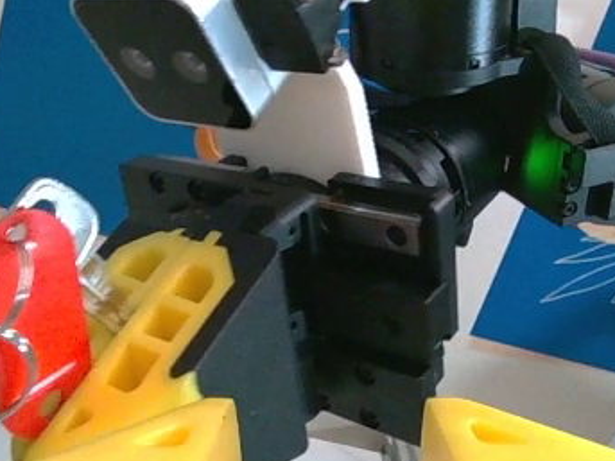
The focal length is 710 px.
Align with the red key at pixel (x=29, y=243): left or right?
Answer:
left
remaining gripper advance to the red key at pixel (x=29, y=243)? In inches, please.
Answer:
approximately 1.7 in
